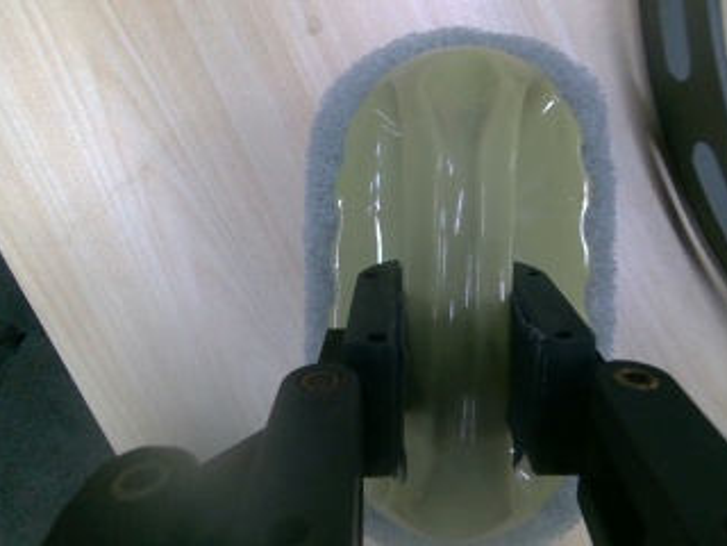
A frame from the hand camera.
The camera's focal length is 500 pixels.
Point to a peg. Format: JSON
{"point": null}
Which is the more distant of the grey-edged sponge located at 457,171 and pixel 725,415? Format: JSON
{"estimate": "pixel 725,415"}
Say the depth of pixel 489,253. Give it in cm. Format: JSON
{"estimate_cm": 8.6}
